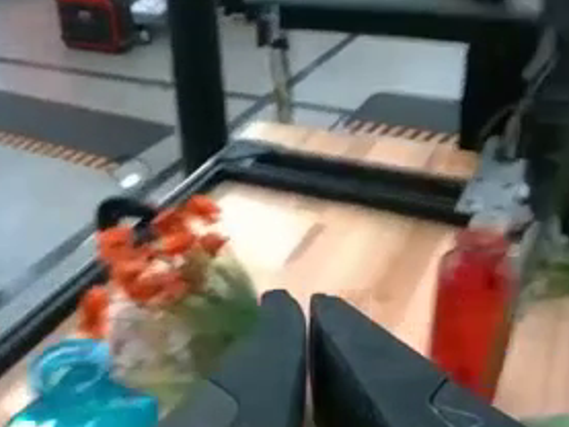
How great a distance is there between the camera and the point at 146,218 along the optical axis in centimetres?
68.3

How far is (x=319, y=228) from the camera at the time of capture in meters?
0.711

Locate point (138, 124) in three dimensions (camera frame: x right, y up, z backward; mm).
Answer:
(-677, 413, -3038)

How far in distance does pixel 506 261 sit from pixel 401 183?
32.0cm

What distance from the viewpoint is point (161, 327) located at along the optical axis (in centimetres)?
53.0

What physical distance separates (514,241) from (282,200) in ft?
0.829

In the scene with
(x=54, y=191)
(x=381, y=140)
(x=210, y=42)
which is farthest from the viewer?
(x=54, y=191)

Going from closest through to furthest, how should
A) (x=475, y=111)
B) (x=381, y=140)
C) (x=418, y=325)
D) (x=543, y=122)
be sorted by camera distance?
(x=418, y=325), (x=543, y=122), (x=381, y=140), (x=475, y=111)

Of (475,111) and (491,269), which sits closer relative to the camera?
(491,269)

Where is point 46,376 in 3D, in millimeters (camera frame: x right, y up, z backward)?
(-130, -89, -354)

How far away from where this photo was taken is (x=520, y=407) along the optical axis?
493 mm

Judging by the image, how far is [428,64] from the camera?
3.643m

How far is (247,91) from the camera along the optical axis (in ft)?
10.931

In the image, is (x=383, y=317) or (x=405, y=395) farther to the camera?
(x=383, y=317)

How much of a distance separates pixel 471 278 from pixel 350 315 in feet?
1.200

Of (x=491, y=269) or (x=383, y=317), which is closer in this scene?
(x=491, y=269)

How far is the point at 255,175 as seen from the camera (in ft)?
2.593

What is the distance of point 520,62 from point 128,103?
102.50 inches

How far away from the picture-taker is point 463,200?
0.711 m

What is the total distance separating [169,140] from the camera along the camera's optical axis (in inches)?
114.15

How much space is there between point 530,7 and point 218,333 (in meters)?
0.652

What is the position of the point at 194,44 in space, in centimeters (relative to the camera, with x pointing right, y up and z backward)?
(-21.8, 40.5, -157.7)
